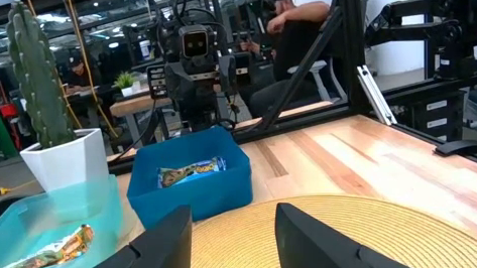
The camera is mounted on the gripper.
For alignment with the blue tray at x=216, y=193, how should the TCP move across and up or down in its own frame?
right by 0.003 m, down by 0.145 m
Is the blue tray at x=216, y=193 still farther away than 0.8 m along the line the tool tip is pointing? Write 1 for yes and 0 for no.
0
